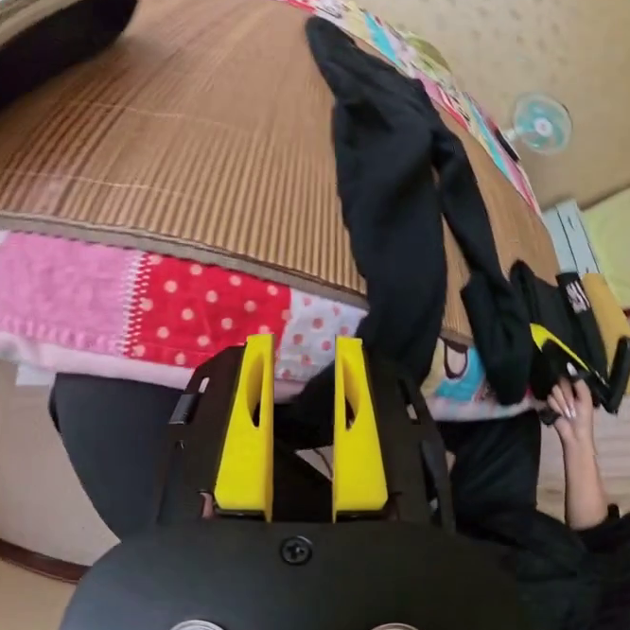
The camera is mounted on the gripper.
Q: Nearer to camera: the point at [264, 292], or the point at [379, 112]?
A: The point at [264, 292].
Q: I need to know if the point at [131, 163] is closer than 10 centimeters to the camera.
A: No.
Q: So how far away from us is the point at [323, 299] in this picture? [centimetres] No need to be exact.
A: 28 centimeters.
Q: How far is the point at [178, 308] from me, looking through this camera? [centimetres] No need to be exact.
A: 21 centimeters.
